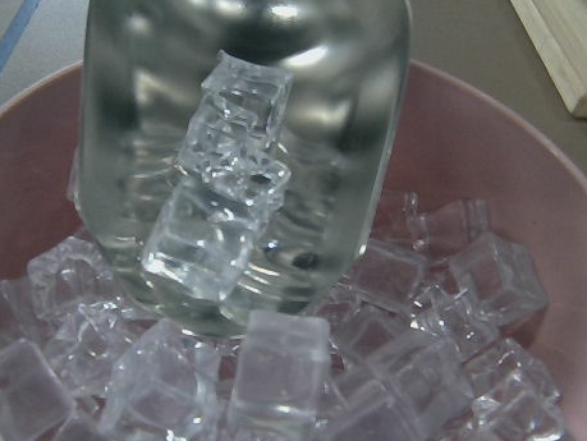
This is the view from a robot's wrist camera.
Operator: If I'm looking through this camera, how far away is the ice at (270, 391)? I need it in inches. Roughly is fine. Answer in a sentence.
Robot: The ice at (270, 391) appears at a camera distance of 6 inches.
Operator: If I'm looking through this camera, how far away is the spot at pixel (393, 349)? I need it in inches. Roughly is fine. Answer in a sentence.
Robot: The spot at pixel (393, 349) appears at a camera distance of 7 inches.
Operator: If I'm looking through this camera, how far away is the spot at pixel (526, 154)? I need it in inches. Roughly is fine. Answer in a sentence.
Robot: The spot at pixel (526, 154) appears at a camera distance of 9 inches.
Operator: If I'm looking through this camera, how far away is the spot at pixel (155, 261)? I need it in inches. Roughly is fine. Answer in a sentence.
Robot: The spot at pixel (155, 261) appears at a camera distance of 7 inches.
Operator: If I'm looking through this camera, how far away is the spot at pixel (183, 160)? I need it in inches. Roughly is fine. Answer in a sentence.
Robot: The spot at pixel (183, 160) appears at a camera distance of 7 inches.
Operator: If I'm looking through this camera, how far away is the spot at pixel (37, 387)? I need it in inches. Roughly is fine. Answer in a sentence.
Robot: The spot at pixel (37, 387) appears at a camera distance of 6 inches.
